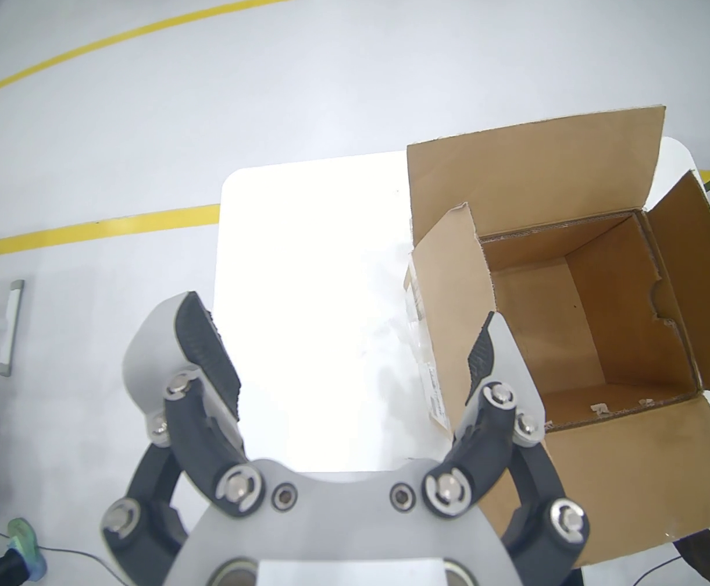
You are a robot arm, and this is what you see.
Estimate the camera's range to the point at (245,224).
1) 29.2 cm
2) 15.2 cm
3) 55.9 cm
3
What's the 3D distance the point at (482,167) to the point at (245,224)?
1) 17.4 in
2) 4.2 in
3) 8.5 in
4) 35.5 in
1
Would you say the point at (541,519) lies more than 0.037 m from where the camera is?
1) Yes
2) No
1
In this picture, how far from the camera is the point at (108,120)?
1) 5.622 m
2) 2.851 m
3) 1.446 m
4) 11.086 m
3
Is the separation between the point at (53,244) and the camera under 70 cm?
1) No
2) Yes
1
